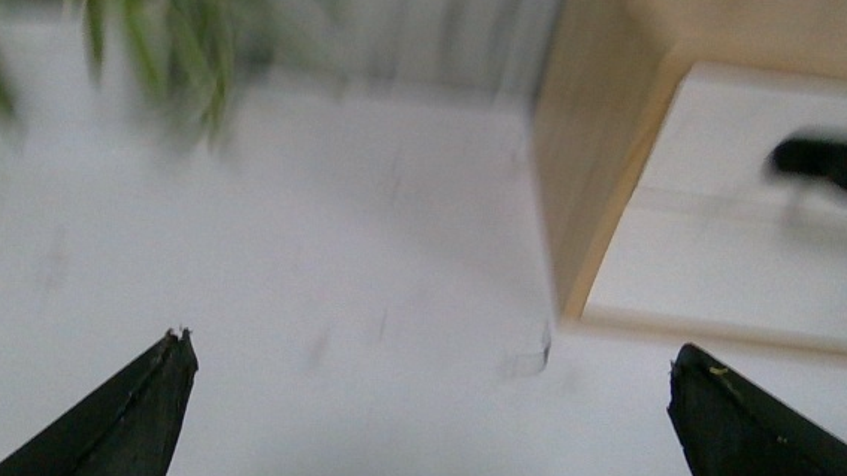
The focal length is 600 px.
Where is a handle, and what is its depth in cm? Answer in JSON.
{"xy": [808, 160], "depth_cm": 31.7}
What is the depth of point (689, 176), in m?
0.335
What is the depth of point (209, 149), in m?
0.575
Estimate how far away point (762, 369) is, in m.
0.404
